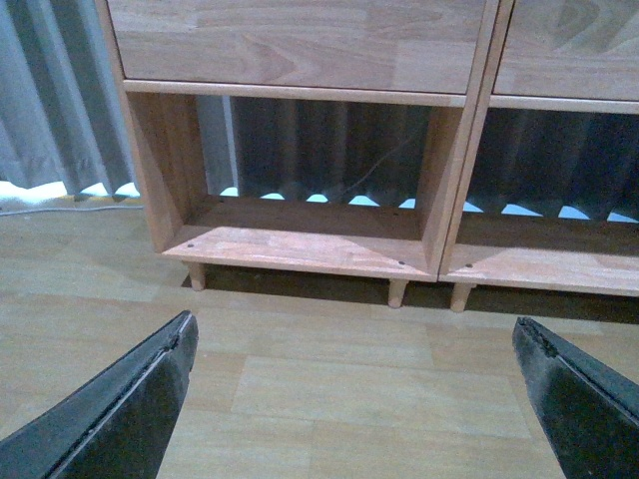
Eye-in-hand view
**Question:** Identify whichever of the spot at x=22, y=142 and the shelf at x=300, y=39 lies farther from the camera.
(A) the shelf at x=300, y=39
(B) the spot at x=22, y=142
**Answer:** B

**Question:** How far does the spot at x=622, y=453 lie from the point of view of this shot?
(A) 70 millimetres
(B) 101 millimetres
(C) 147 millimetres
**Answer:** A

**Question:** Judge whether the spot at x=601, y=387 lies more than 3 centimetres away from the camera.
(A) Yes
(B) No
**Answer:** A

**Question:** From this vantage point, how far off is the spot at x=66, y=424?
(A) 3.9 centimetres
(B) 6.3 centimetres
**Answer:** B

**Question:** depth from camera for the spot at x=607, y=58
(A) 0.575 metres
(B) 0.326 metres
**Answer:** A

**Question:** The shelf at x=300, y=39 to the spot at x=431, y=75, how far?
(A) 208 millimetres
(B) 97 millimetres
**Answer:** A

